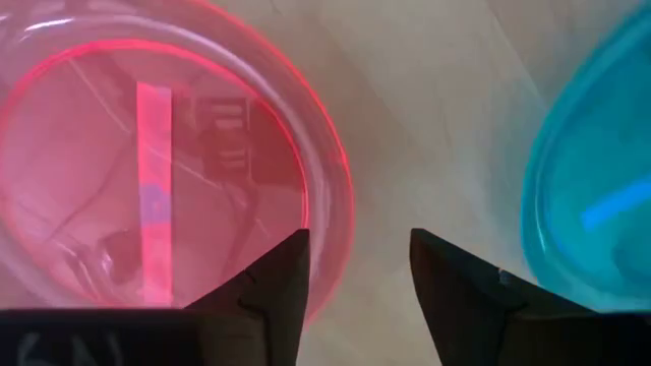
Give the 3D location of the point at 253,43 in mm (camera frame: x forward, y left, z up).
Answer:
(104, 23, 45)

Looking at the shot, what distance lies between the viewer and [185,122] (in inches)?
4.46

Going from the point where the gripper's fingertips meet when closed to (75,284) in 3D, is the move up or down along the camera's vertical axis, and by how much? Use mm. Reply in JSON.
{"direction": "down", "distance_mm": 24}

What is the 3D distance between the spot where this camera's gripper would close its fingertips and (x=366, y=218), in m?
0.021

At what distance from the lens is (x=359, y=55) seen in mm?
106

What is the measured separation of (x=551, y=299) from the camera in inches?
2.40

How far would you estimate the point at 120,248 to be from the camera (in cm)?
13.4

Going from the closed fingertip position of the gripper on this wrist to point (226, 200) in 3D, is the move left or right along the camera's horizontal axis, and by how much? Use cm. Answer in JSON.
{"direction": "left", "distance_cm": 4.8}

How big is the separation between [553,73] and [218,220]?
130 millimetres

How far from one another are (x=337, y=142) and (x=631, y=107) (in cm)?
10.0

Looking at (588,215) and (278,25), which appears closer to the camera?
(278,25)

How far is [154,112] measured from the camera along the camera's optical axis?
112mm

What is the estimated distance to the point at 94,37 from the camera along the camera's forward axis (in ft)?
0.339

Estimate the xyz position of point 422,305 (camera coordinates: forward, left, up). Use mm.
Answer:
(95, -28, -35)

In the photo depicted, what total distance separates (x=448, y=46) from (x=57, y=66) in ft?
0.417

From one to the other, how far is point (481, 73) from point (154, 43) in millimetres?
107

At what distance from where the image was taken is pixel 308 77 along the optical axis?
0.108 metres

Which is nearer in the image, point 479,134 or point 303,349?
point 479,134

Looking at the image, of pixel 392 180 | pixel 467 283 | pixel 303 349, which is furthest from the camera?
pixel 303 349

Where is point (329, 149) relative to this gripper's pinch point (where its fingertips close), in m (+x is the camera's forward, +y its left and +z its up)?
(0.008, 0.010, 0.031)

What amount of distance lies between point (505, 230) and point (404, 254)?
0.135 feet

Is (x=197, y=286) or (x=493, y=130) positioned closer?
(x=493, y=130)

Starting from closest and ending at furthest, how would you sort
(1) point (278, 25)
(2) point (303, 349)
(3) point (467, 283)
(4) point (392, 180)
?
(3) point (467, 283), (1) point (278, 25), (4) point (392, 180), (2) point (303, 349)

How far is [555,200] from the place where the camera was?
125 mm

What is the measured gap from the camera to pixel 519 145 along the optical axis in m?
0.118

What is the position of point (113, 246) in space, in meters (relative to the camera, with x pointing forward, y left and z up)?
(0.133, 0.087, -0.025)
